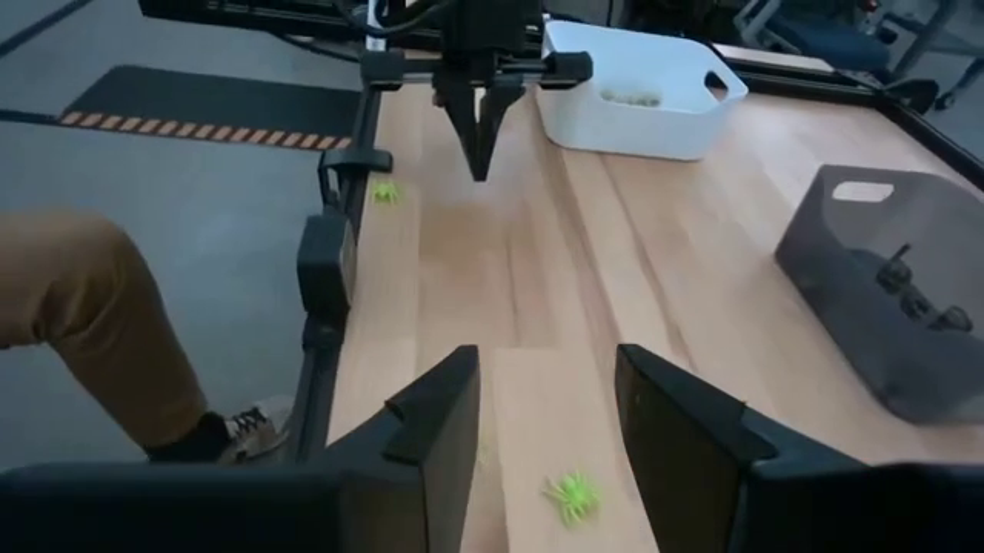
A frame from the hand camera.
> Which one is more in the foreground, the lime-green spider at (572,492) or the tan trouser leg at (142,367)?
The lime-green spider.
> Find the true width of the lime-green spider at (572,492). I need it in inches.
1 in.
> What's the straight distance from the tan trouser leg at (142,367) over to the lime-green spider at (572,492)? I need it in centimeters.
67 cm.
